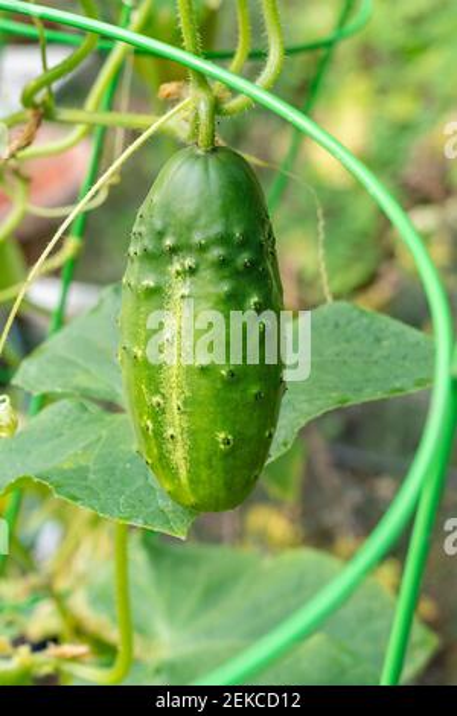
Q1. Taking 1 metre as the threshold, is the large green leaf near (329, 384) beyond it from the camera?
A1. no

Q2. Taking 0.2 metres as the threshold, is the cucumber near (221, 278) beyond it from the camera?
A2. yes

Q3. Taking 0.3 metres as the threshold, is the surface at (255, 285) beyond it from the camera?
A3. yes

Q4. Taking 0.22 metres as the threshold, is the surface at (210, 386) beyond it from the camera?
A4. yes

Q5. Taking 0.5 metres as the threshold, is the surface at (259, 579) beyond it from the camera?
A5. yes

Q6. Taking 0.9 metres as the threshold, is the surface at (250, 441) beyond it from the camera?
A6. no

